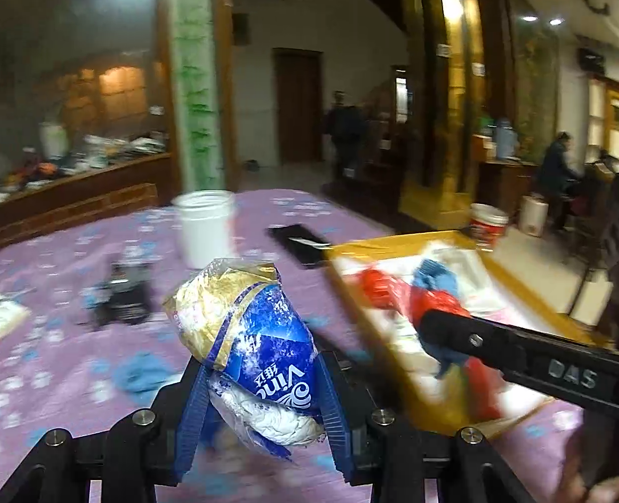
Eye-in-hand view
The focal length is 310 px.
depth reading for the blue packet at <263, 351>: 106 millimetres
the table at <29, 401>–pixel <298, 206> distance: 655 millimetres
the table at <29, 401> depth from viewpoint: 189 millimetres
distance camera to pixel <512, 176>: 2412 millimetres
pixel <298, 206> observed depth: 731 millimetres
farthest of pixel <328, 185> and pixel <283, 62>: Pixel <283, 62>
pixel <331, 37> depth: 4469 millimetres
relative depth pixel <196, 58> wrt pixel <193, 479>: 990 millimetres
